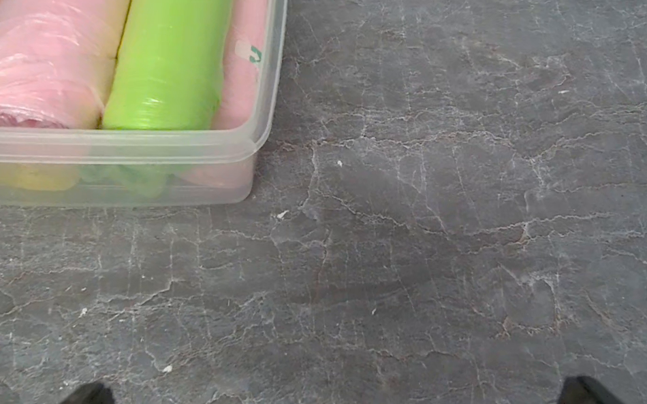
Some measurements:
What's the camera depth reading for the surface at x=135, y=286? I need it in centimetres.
approximately 25.5 centimetres
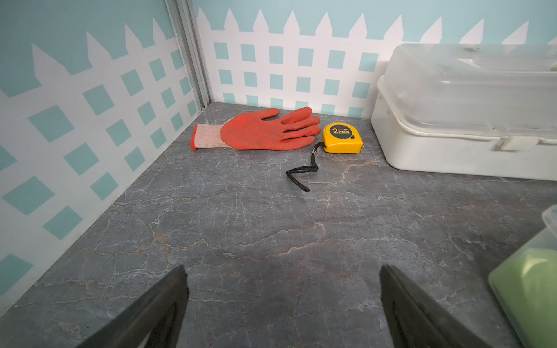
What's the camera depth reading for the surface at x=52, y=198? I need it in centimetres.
approximately 23.5 centimetres
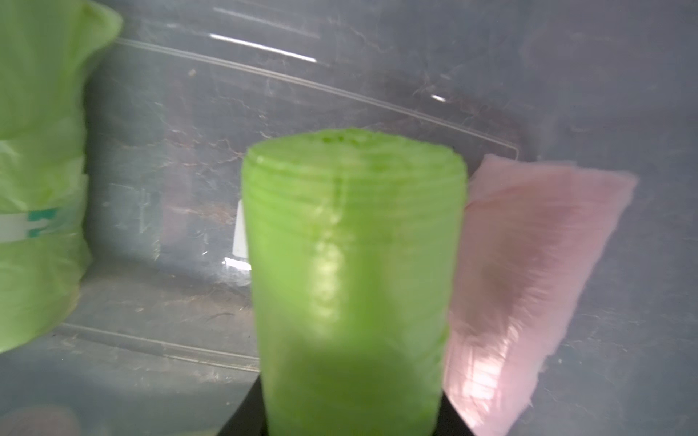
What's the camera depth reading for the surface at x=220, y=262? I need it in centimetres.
approximately 13.9 centimetres
